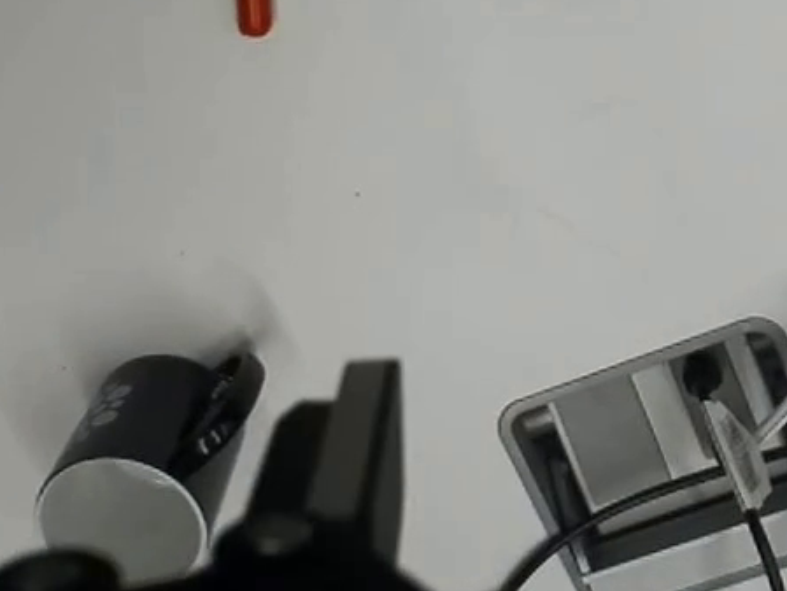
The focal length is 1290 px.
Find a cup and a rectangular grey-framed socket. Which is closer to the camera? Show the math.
Cup: pixel (137, 476), depth ≈ 60.1 cm
Rectangular grey-framed socket: pixel (598, 435), depth ≈ 70.6 cm
Compare the depths: 60.1 < 70.6
Closer to the camera: cup
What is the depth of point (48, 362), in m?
0.691
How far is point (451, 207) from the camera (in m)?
0.652
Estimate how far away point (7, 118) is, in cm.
63.3
